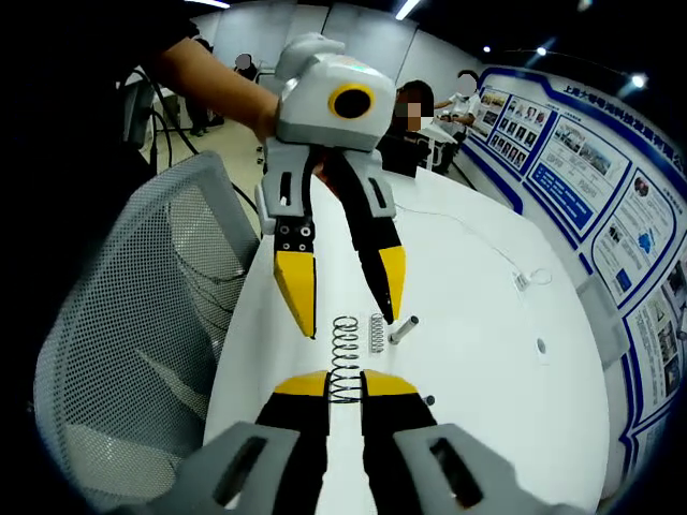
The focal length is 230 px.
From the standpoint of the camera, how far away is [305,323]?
114mm

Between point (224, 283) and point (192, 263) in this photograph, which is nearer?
point (192, 263)

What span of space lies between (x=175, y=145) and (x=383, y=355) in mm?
3456

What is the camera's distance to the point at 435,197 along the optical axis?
616mm

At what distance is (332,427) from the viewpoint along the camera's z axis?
19.4 cm

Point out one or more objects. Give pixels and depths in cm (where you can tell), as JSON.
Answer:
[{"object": "mesh chair", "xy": [141, 323]}, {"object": "spring", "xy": [344, 364]}, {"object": "pin", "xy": [403, 329], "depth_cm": 25.6}]

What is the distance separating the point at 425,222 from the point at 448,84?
465.5cm

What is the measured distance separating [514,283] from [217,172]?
64.7cm

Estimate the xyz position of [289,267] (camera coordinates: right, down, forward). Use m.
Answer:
(-0.031, 0.001, 0.118)

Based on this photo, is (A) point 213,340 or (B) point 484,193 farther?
(B) point 484,193

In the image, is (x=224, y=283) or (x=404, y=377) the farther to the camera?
(x=224, y=283)

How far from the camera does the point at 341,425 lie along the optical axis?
0.650 feet

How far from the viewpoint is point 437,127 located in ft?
7.022

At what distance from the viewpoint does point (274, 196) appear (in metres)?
0.124

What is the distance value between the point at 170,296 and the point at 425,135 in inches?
89.66

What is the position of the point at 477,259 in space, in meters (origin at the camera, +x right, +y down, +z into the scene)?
(0.303, -0.016, 0.469)

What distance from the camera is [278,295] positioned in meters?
0.284

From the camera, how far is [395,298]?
0.139m
